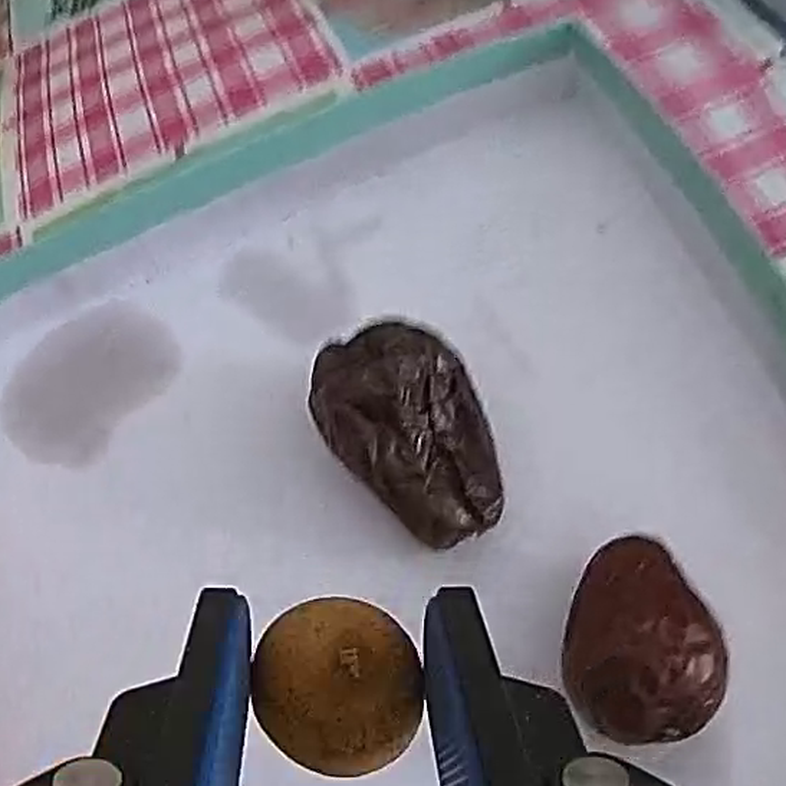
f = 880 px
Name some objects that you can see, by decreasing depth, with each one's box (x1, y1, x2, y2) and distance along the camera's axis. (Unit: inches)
1. dark wrinkled fruit: [309, 320, 503, 549]; 7.7 in
2. dark wrinkled fruit: [562, 536, 729, 744]; 6.2 in

